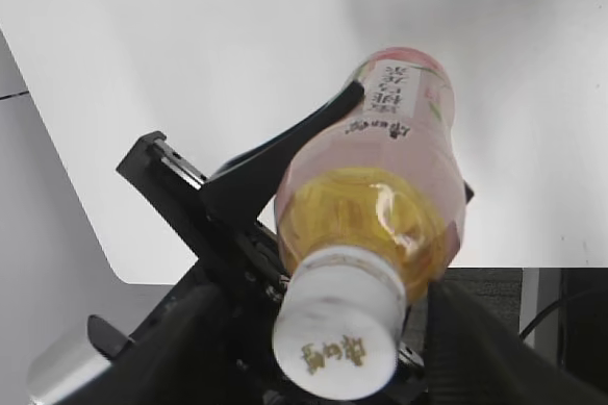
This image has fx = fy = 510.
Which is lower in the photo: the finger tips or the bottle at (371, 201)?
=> the finger tips
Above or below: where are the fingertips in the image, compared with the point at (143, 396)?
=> above
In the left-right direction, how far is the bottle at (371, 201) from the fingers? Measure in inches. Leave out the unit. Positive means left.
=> -0.5
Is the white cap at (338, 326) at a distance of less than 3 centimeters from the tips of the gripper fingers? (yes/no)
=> yes
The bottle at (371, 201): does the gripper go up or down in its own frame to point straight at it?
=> up
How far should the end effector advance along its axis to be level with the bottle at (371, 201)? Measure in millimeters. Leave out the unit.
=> 25
